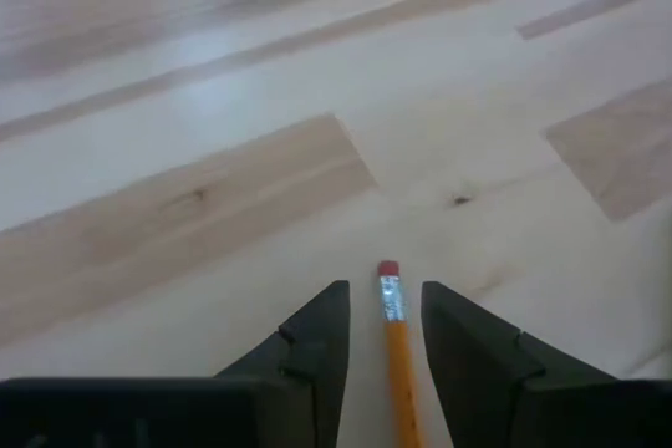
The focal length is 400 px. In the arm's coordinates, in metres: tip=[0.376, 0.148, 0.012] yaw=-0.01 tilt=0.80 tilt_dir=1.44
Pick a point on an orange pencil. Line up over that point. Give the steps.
Orange pencil: pixel (401, 367)
Where the gripper would land: (373, 314)
Error right in the image ≈ 0.008 m
Error up in the image ≈ -0.016 m
Image right, in the arm's axes = (cos(yaw), sin(yaw)) = (cos(-0.01), sin(-0.01)) = (1.000, -0.010)
Image up, in the arm's axes = (-sin(yaw), cos(yaw)) = (0.010, 1.000)
Move = error right × image right + error up × image up = 0.008 × (1.000, -0.010) + (-0.016) × (0.010, 1.000) = (0.008, -0.016) m
Goal = tip + move = (0.376, 0.148) + (0.008, -0.016) = (0.384, 0.132) m
Distance to move = √(0.008² + (-0.016)²) = 0.018 m
Lined up already (within 0.02 m)? 0.018 < 0.02, so yes
